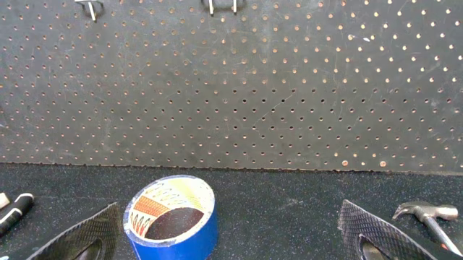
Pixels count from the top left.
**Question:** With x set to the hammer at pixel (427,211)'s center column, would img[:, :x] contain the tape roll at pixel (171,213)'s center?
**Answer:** yes

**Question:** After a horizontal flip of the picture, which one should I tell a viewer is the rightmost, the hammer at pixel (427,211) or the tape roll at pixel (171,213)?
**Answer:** the tape roll

